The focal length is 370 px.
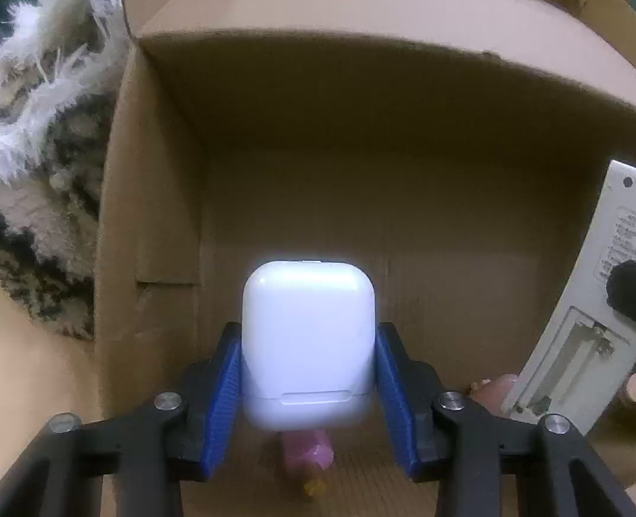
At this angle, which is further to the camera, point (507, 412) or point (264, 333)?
point (507, 412)

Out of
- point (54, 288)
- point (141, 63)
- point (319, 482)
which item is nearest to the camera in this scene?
point (141, 63)

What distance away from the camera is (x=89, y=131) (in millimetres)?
153

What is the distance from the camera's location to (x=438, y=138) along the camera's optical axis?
0.17 meters

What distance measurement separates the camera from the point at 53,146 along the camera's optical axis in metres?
0.15

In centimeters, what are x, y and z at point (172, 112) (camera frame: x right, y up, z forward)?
(-6.1, 6.0, 13.5)

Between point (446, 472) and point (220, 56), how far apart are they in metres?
0.14

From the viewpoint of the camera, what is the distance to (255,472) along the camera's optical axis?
17.8cm

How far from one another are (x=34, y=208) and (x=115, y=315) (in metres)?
0.12

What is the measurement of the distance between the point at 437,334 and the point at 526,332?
64mm

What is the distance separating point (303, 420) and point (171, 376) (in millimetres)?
77

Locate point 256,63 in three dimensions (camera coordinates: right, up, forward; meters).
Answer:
(-0.021, 0.068, 0.113)

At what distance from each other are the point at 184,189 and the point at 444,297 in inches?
5.99

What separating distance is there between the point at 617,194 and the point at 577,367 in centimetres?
7.0

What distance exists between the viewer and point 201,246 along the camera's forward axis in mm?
197

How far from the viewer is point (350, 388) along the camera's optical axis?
0.350ft

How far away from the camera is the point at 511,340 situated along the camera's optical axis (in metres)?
0.20

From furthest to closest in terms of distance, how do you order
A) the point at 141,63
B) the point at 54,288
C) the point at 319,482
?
the point at 54,288 > the point at 319,482 > the point at 141,63

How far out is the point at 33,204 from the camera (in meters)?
0.15

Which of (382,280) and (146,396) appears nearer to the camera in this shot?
(146,396)

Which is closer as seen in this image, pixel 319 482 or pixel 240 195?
pixel 319 482

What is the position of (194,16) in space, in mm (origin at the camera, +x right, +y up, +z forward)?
(-45, 87, 106)

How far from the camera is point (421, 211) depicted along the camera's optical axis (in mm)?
205
